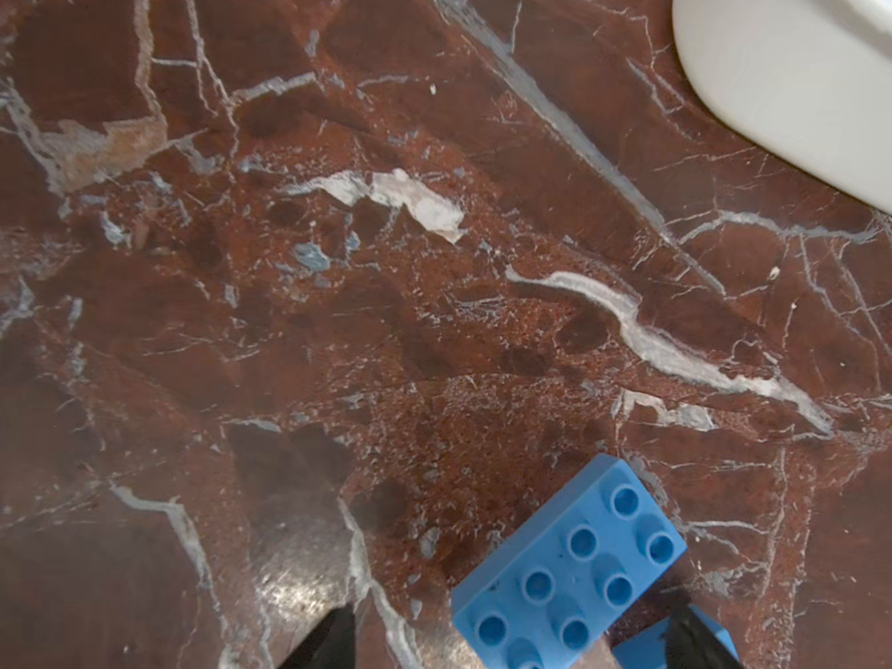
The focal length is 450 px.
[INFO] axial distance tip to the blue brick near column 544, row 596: 2 centimeters
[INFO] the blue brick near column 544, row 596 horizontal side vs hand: right
